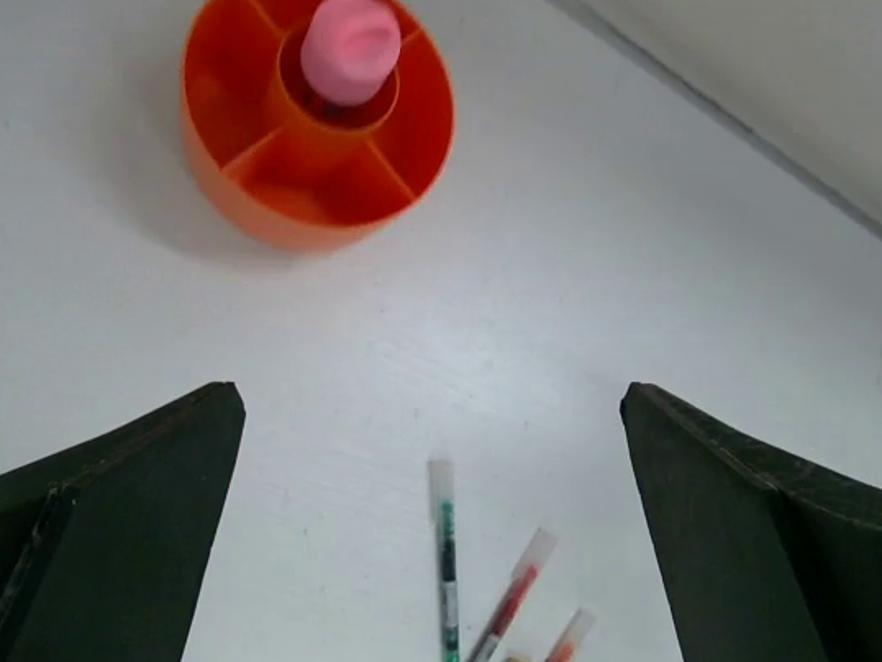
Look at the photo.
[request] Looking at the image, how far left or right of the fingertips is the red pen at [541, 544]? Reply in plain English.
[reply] Best guess: 6.9 cm to the right.
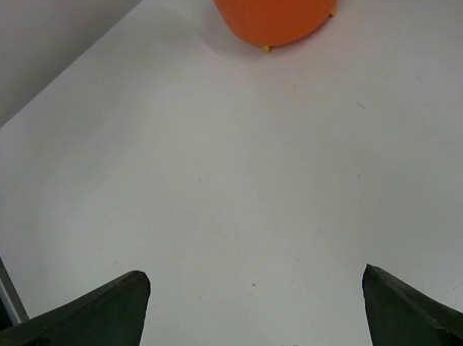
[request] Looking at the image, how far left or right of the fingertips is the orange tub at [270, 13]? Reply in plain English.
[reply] Best guess: 0.9 cm to the right.
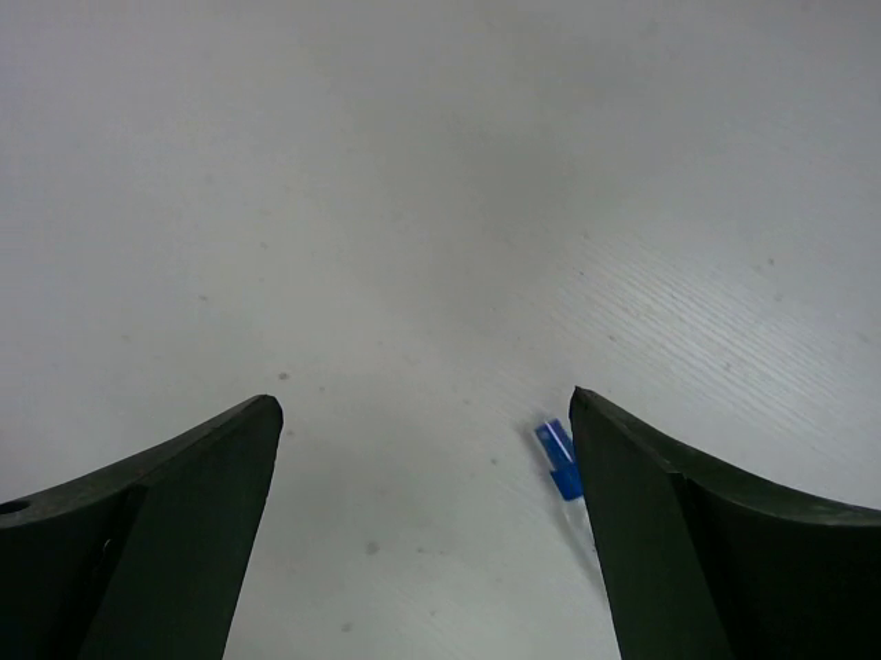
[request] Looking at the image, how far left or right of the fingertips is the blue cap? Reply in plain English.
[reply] Best guess: 6.3 cm to the right.
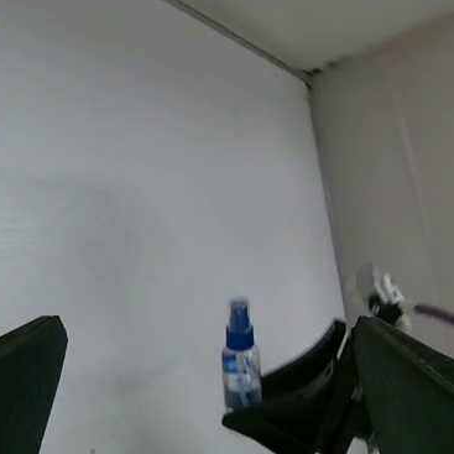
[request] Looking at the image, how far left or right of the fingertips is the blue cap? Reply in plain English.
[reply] Best guess: 1.6 cm to the right.
